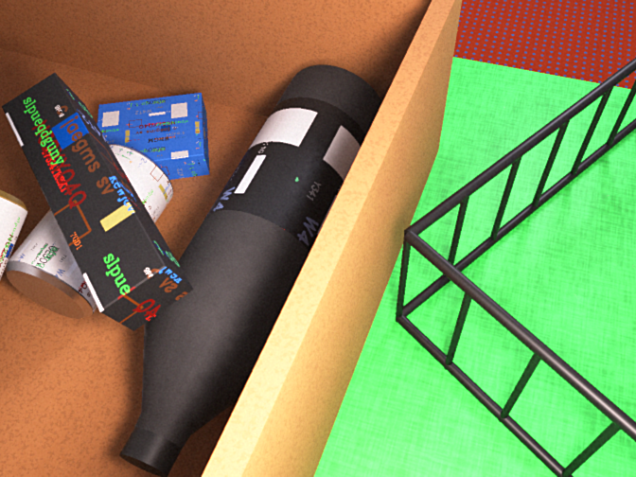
If you stretched a string from the bottle @ (x=248, y=260) straight to the box @ (x=96, y=205), how long would it be? Roughly is fine. 4 inches
Is the separation between the bottle @ (x=248, y=260) and the camera under 30 inches? yep
Distance of the box @ (x=96, y=205) from the lens? Roughly is fine. 14 inches
Length of the straight line joining the point at (x=492, y=49) and the point at (x=635, y=39)? Roughly is fine. 15 inches
If I'm looking through this camera, how far away is the point at (x=43, y=436)? Roughly is fine. 16 inches
How far away from the viewer does the point at (x=541, y=70) sit? Roughly is fine. 59 inches
Which one is closer to the lens, the point at (x=334, y=149) or the point at (x=635, y=39), in this image? the point at (x=334, y=149)
